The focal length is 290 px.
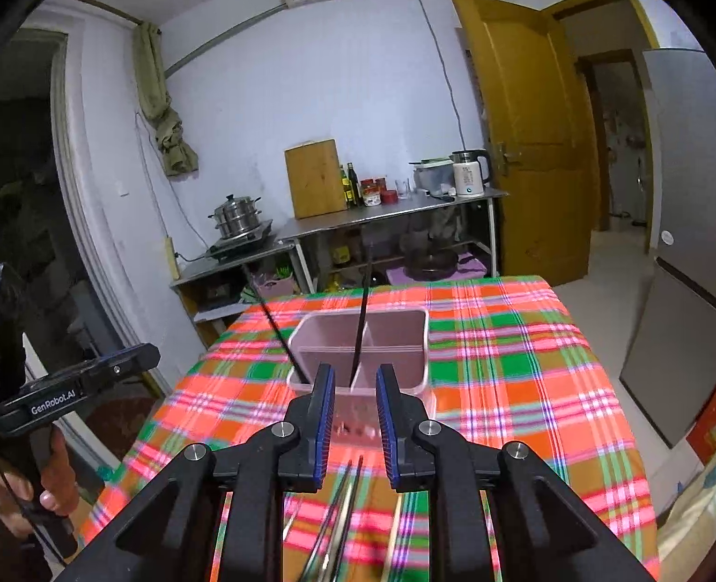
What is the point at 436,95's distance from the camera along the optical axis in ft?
4.748

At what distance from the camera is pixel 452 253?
5.066 feet

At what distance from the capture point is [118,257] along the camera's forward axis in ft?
3.172

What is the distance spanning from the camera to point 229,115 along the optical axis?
55.75 inches

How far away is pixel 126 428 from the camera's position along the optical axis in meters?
1.204

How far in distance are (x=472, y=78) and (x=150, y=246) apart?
2156mm

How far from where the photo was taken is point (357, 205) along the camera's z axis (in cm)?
167.4

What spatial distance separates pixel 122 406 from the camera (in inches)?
54.64

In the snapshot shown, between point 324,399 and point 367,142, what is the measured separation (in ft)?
5.721

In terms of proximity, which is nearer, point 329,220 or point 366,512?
point 366,512

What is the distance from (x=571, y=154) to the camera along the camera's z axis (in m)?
1.293

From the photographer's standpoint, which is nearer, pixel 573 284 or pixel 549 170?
pixel 549 170

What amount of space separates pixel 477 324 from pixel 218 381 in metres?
0.474

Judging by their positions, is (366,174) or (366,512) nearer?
(366,512)

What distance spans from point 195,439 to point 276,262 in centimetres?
115.6

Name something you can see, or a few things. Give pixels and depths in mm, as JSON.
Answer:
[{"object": "pink divided utensil holder", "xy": [415, 356], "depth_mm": 278}]

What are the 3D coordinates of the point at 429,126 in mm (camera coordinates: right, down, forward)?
(444, -1019, 1536)

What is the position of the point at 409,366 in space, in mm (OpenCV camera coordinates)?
(53, 76, 284)
